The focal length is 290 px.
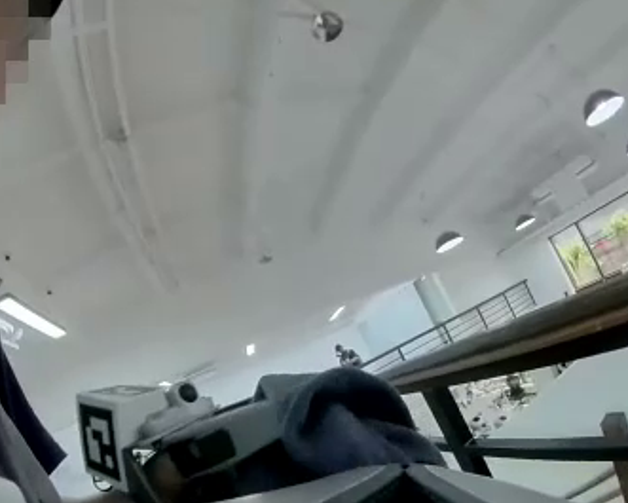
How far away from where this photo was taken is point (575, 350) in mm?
240

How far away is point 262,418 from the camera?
0.167 m

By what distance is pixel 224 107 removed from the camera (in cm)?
276.6

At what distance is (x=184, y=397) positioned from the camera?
0.236 meters

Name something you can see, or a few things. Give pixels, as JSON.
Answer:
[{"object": "cloth", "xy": [331, 410]}]

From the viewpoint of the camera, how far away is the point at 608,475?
874mm

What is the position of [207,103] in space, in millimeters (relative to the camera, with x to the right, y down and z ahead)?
(-988, -1331, 2662)

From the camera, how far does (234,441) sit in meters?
0.166

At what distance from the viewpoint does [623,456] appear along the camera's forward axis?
0.165 meters

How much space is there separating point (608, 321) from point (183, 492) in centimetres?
42.9

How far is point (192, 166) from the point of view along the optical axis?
313.6 cm

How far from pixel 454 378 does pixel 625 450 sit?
326 mm

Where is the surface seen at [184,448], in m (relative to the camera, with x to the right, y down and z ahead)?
(-0.094, 0.120, 0.164)
